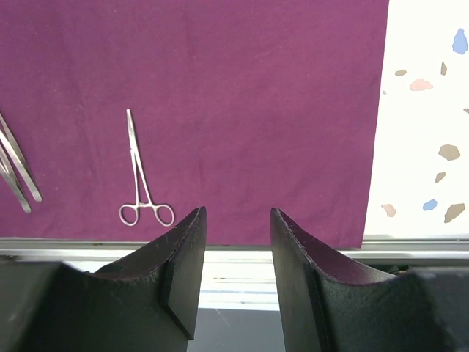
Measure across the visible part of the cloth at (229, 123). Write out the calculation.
Real size ≈ 40.7 cm
Edge pixels: (8, 123), (375, 123)
Size in the image = 375 − 8 = 367 px
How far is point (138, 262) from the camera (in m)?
0.078
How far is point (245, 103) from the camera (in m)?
0.289
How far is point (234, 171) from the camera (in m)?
0.315
